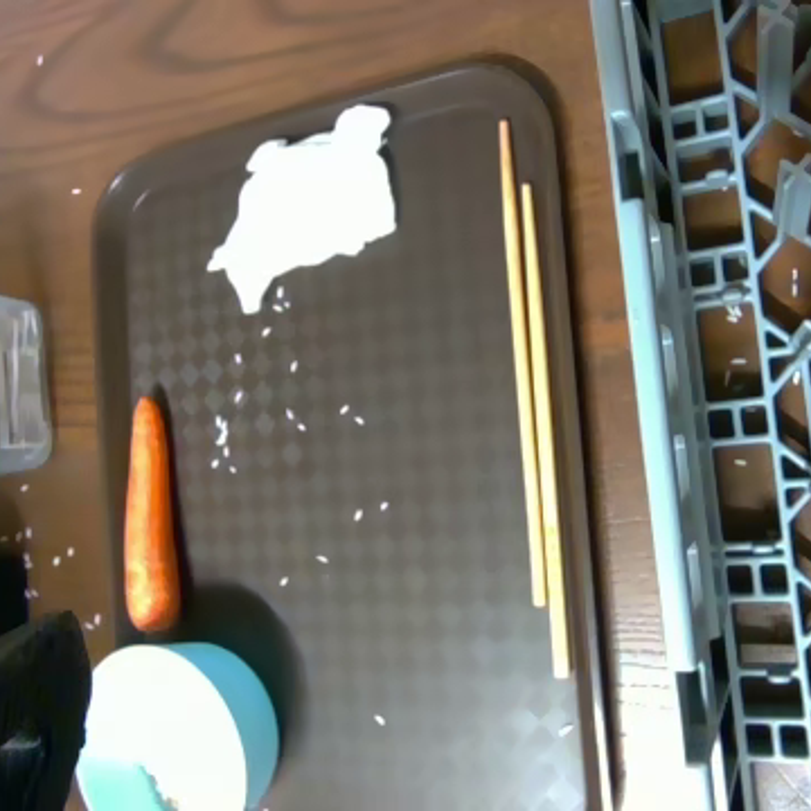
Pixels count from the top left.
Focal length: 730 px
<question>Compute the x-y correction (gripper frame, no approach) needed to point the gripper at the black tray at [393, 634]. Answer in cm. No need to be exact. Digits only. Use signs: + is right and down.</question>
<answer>-4, 20</answer>
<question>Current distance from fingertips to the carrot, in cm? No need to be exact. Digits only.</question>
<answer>38</answer>
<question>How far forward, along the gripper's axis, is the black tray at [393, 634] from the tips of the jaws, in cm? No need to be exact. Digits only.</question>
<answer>23</answer>
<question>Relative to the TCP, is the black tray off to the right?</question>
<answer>no</answer>
